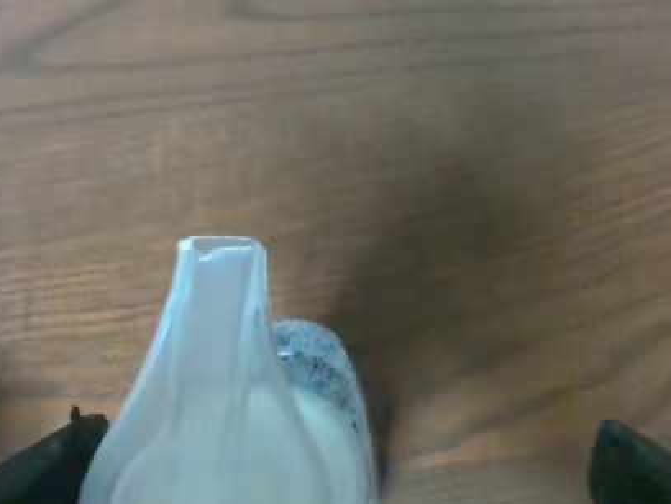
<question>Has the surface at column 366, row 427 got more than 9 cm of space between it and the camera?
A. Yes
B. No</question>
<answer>A</answer>
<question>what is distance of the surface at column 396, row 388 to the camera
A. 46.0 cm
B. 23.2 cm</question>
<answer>B</answer>
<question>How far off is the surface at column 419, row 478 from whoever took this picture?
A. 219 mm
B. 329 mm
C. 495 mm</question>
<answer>A</answer>
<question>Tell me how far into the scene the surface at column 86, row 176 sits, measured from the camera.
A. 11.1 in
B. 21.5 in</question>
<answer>A</answer>
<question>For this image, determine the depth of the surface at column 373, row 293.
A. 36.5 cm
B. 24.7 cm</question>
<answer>B</answer>
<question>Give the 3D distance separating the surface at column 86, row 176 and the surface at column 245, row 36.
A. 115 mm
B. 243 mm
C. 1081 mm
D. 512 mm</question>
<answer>A</answer>
